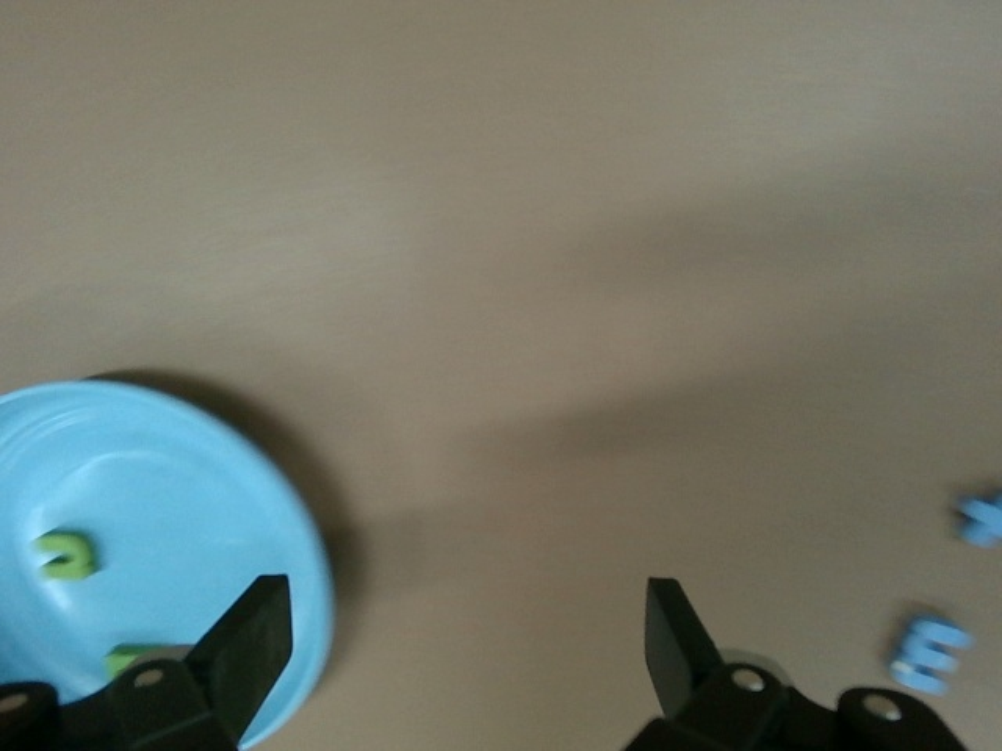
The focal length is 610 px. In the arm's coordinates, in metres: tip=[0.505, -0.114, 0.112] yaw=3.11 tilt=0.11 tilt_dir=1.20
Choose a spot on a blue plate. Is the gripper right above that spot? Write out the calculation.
Blue plate: at (185, 512)
Spot straight below the gripper: (493, 464)
Error right in the image ~ -0.148 m
Error up in the image ~ -0.022 m
Image right, in the arm's axes = (cos(yaw), sin(yaw)) = (cos(3.11), sin(3.11)) = (-1.000, 0.032)
Image up, in the arm's axes = (-sin(yaw), cos(yaw)) = (-0.032, -1.000)
Move = error right * image right + error up * image up = -0.148 * (-1.000, 0.032) + (-0.022) * (-0.032, -1.000) = (0.149, 0.017) m
Target = tip + move = (0.505, -0.114) + (0.149, 0.017) = (0.654, -0.097) m
Distance to move = sqrt(0.149**2 + 0.017**2) = 0.150 m
Lined up (within 0.02 m)? 0.150 >= 0.02, so no
